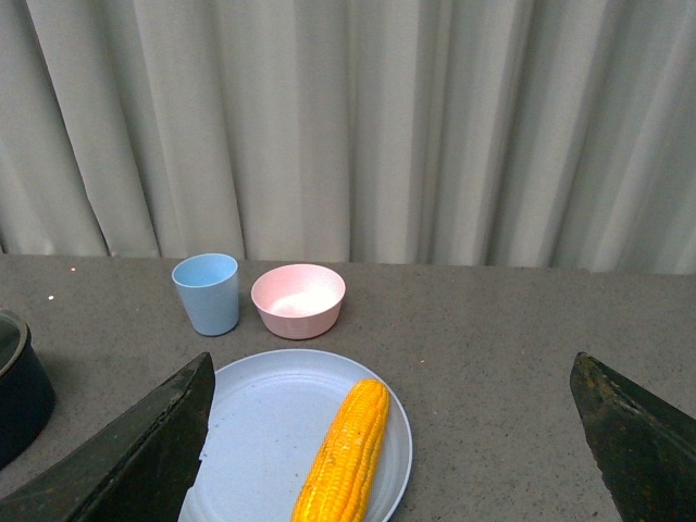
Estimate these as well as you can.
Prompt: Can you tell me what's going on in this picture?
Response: An ear of yellow corn lies on a pale plate on a grey-brown speckled surface, with a blue cup, a pink bowl and a dark pot nearby, a grey curtain behind, and dark gripper fingers at either side.

Prompt: How much distance separates the camera from the spot at (21,312)? Round it. Spell it out.
Response: Fifty-nine centimetres.

Prompt: How far is the spot at (88,41) from where the picture was taken? Round it. Spell it out.
Response: Fifty-five centimetres.

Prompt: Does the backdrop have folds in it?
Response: Yes, it does

Prompt: I want to know how far the corn @ (346,450) is from the camera. Round it. Spell it out.
Response: Thirty-five centimetres.

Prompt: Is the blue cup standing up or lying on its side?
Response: Standing upright

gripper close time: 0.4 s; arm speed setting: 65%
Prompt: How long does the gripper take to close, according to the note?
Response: The gripper close time is 0.4 s.

